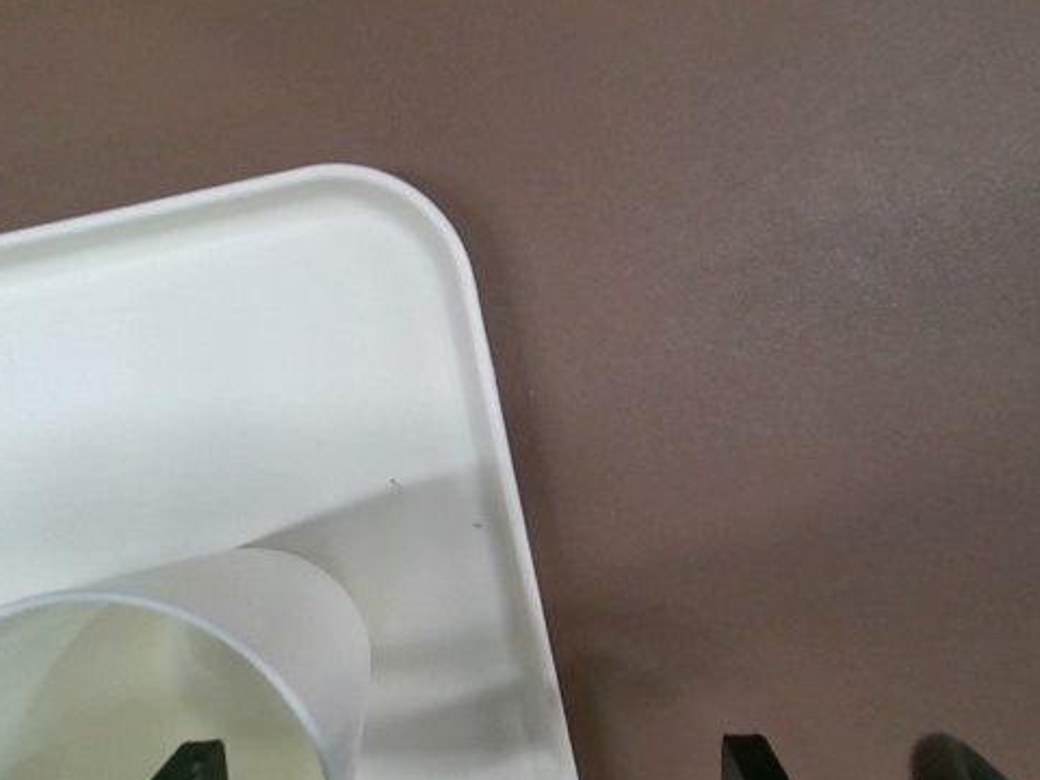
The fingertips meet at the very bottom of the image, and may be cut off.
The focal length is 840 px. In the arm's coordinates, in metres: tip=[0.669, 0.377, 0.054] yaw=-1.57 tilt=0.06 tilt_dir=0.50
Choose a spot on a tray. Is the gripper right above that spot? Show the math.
Tray: at (83, 399)
Where the gripper would land: (491, 662)
Error right in the image ≈ -0.103 m
Error up in the image ≈ 0.069 m
Image right, in the arm's axes = (cos(yaw), sin(yaw)) = (cos(-1.57), sin(-1.57)) = (0.001, -1.000)
Image up, in the arm's axes = (-sin(yaw), cos(yaw)) = (1.000, 0.001)
Move = error right × image right + error up × image up = -0.103 × (0.001, -1.000) + 0.069 × (1.000, 0.001) = (0.069, 0.103) m
Target = tip + move = (0.669, 0.377) + (0.069, 0.103) = (0.738, 0.480) m
Distance to move = √(0.069² + 0.103²) = 0.124 m
Lined up (within 0.02 m)? 0.124 ≥ 0.02, so no
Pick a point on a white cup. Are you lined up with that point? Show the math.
White cup: at (40, 718)
Where the gripper would land: (491, 662)
Error right in the image ≈ -0.091 m
Error up in the image ≈ 0.003 m
Image right, in the arm's axes = (cos(yaw), sin(yaw)) = (cos(-1.57), sin(-1.57)) = (0.001, -1.000)
Image up, in the arm's axes = (-sin(yaw), cos(yaw)) = (1.000, 0.001)
Move = error right × image right + error up × image up = -0.091 × (0.001, -1.000) + 0.003 × (1.000, 0.001) = (0.003, 0.091) m
Target = tip + move = (0.669, 0.377) + (0.003, 0.091) = (0.672, 0.468) m
Distance to move = √(0.003² + 0.091²) = 0.091 m
Lined up (within 0.02 m)? 0.091 ≥ 0.02, so no
